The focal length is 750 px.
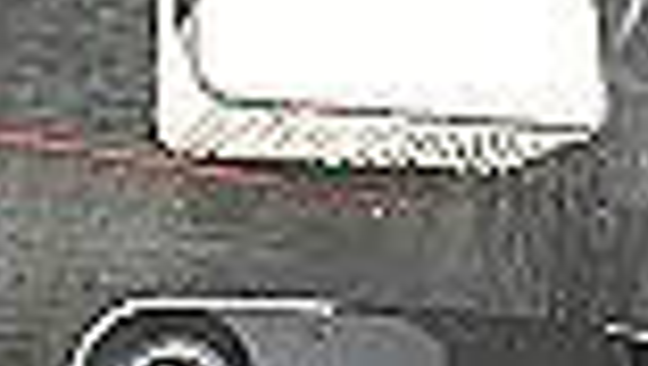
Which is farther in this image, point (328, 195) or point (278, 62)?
point (328, 195)

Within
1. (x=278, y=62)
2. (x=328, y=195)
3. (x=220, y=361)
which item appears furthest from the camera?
(x=328, y=195)

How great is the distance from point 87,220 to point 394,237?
30.5cm

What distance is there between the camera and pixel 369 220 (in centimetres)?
77.9

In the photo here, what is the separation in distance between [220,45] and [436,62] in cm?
18.3

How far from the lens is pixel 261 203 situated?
746 millimetres

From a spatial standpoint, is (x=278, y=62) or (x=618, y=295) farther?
(x=618, y=295)

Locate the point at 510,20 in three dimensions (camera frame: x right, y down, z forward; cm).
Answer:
(16.9, -14.6, 67.2)

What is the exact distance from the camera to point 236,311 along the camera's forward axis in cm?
45.1

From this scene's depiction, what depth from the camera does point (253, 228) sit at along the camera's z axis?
29.05 inches

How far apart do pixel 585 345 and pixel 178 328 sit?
32.7 cm

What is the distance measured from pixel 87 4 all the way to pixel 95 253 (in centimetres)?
23.7

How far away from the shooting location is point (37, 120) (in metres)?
0.695

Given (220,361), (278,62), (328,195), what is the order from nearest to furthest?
(220,361), (278,62), (328,195)

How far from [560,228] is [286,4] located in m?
0.438

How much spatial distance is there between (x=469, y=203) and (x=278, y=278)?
23.5cm

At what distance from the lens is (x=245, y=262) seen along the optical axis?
727 millimetres

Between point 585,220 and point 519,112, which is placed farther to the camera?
point 585,220

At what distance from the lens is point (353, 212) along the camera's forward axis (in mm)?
775

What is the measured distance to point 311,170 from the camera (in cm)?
77.0

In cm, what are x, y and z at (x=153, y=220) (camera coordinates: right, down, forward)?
(-15.8, 3.6, 70.9)

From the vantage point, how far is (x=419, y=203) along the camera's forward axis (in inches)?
31.56

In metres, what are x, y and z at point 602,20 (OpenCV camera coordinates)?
(0.354, -0.205, 0.937)
